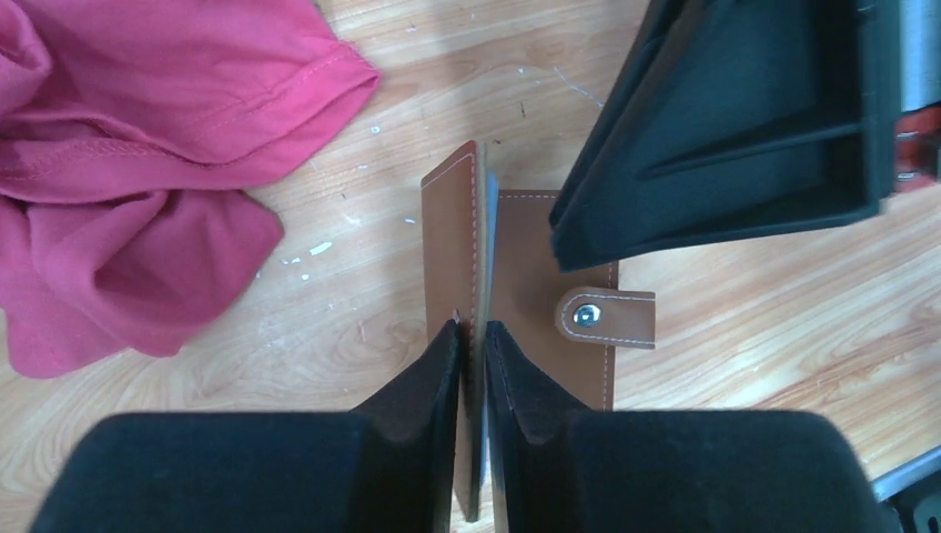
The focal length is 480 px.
[request] Left or right: which way must the jaws travel to line up with the red cloth located at column 174, row 100?
[reply] left
[request] fingertips to the red cloth located at column 174, row 100, forward component along the gripper's axis only?
[reply] 78 mm
